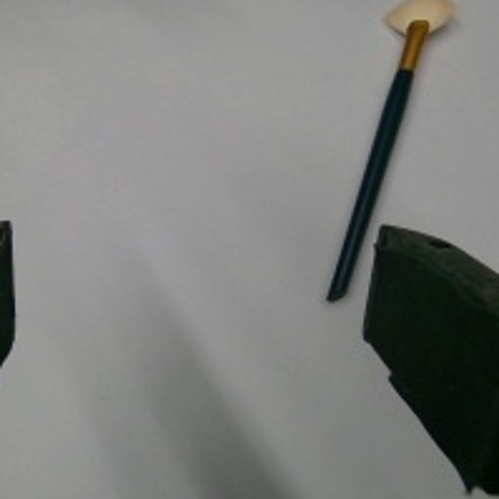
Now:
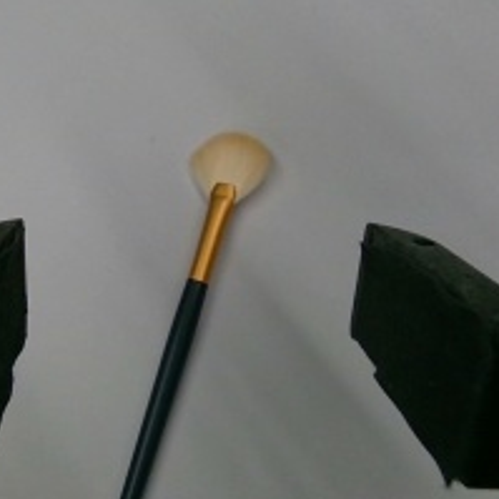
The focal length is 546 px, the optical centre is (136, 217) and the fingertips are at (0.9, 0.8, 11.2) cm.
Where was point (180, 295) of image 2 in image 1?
[388, 87]
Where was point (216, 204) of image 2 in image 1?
[413, 33]
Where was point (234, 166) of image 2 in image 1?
[426, 9]
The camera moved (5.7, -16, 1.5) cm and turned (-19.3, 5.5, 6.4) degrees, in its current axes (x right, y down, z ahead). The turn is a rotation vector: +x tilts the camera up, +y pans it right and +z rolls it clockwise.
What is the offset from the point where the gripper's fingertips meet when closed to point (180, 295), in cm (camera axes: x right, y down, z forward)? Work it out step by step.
In image 1: (388, 87)
Lens distortion: small
With the camera's turn undone = (388, 87) rotated by (19.3, -5.5, -6.4) degrees = (333, -152)
Shift in y = -152 - 295 = -447 px
Pixels from centre = -152 - 217 = -369 px
Depth = (focal length * move down - pixels from centre * move ahead) / shift = (546 * (-16) - (-369) * 1.5) / (-447) = (-8736 - (-553.5)) / (-447) = -8182.5 / (-447) = 18.3 cm
Right of the camera = (x - centre x) * depth / focal length = (180 - 136) * 18.3 / 546 = 1.5 cm
Down from the camera = (y - centre y) * depth / focal length = (295 - 217) * 18.3 / 546 = 2.6 cm
Offset = (right, down, depth) - fingertips = (1.5, 2.6, 18.3) - (0.9, 0.8, 11.2) = (0.6, 1.8, 7.1) cm
Between the fingers? no
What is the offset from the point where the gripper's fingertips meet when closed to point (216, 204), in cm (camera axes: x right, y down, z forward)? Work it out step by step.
In image 1: (413, 33)
Lens distortion: small
With the camera's turn undone = (413, 33) rotated by (19.3, -5.5, -6.4) degrees = (362, -227)
Shift in y = -227 - 204 = -431 px
Pixels from centre = -227 - 217 = -444 px
Depth = (focal length * move down - pixels from centre * move ahead) / shift = (546 * (-16) - (-444) * 1.5) / (-431) = (-8736 - (-666)) / (-431) = -8070 / (-431) = 18.7 cm
Right of the camera = (x - centre x) * depth / focal length = (216 - 136) * 18.7 / 546 = 2.7 cm
Down from the camera = (y - centre y) * depth / focal length = (204 - 217) * 18.7 / 546 = -0.4 cm
Offset = (right, down, depth) - fingertips = (2.7, -0.4, 18.7) - (0.9, 0.8, 11.2) = (1.8, -1.2, 7.5) cm
Between the fingers? no
